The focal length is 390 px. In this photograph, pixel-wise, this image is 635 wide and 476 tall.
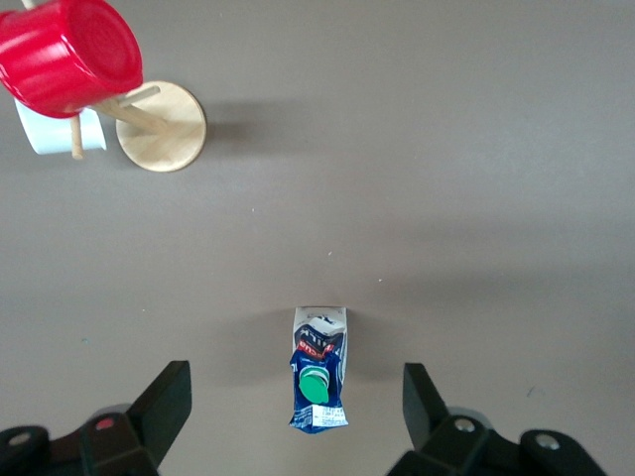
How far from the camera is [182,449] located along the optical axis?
61.6 cm

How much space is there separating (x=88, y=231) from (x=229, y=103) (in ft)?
0.930

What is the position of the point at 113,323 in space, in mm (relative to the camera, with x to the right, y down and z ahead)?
(-319, 126, 588)

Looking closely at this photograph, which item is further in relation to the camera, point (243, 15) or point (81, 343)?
point (81, 343)

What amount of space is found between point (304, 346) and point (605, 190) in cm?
49.7

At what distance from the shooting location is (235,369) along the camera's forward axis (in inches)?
23.54

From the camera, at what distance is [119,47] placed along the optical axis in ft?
0.915

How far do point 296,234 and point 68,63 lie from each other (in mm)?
361

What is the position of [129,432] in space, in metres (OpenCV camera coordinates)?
(-0.052, 0.052, 0.103)

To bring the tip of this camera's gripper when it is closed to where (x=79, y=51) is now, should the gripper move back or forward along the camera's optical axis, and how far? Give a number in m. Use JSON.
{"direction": "forward", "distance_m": 0.086}

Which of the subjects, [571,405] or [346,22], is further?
[571,405]

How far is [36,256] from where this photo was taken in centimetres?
57.4

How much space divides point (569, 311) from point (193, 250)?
0.577m

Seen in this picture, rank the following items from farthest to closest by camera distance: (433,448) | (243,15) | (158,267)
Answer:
(158,267), (243,15), (433,448)

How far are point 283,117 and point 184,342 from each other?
0.371 meters

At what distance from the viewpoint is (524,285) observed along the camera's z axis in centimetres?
57.8

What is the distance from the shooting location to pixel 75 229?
569 mm

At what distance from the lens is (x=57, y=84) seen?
10.32 inches

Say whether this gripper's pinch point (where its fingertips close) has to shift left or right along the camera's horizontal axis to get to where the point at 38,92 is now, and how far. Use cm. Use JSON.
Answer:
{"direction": "left", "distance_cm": 18.7}

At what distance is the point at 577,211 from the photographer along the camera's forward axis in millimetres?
564

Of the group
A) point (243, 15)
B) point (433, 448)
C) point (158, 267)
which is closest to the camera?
point (433, 448)

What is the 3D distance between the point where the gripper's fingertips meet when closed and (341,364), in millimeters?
333

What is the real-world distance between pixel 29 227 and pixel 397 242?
0.549 metres

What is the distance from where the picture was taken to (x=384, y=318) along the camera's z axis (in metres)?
0.586

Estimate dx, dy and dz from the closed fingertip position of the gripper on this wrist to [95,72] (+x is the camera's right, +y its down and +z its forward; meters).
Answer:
(-0.142, -0.177, 0.094)

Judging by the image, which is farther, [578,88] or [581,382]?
[581,382]

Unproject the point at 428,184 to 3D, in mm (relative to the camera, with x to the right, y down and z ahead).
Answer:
(157, -84, 560)
